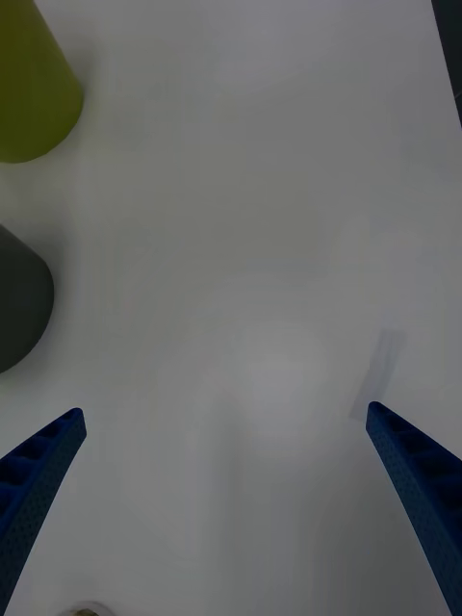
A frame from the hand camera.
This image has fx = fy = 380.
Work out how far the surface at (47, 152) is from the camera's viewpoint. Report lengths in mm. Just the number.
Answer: 474
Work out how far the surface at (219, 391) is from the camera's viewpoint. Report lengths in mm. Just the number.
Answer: 342
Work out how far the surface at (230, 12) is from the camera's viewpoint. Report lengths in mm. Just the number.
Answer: 480
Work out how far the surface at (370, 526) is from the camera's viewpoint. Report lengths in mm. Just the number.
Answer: 289
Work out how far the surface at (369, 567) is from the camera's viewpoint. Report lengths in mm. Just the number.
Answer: 281
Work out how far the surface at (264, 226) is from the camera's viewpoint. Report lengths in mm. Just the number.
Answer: 380
